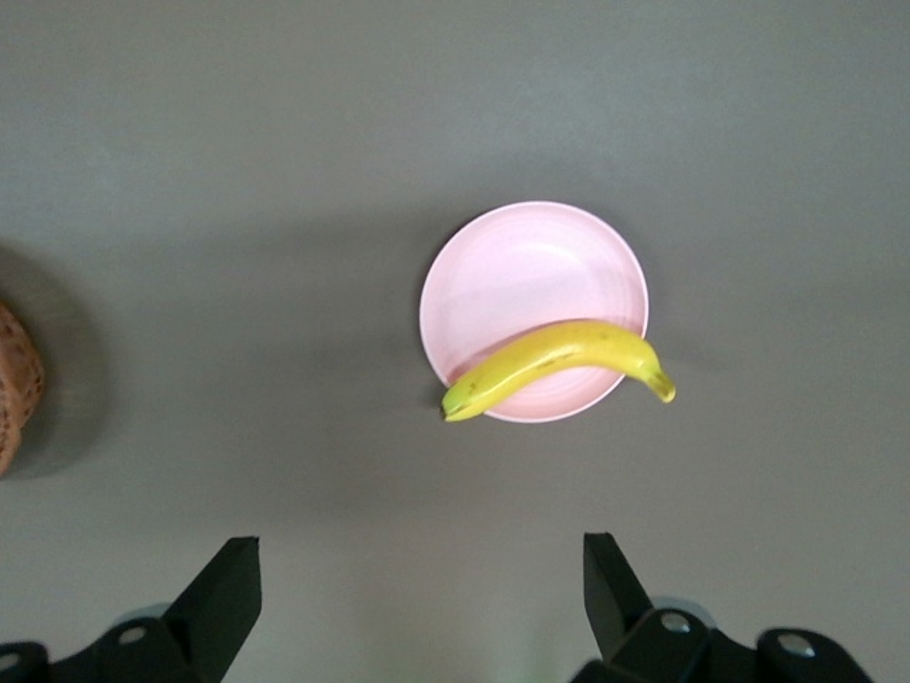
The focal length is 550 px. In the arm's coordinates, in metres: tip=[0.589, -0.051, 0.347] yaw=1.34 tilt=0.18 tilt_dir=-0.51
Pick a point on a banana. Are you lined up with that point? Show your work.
Banana: at (555, 363)
Spot straight below the gripper: (461, 302)
Offset right in the picture ≈ 0.080 m
Offset up in the picture ≈ -0.045 m
Picture right, in the arm's axes = (cos(yaw), sin(yaw)) = (cos(1.34), sin(1.34)) = (0.229, 0.973)
Picture up, in the arm's axes = (-sin(yaw), cos(yaw)) = (-0.973, 0.229)
Move = offset right × picture right + offset up × picture up = 0.080 × (0.229, 0.973) + (-0.045) × (-0.973, 0.229) = (0.062, 0.068) m
New position = tip + move = (0.589, -0.051) + (0.062, 0.068) = (0.651, 0.017) m
Distance to move = √(0.062² + 0.068²) = 0.092 m
Lined up (within 0.02 m)? 0.092 ≥ 0.02, so no
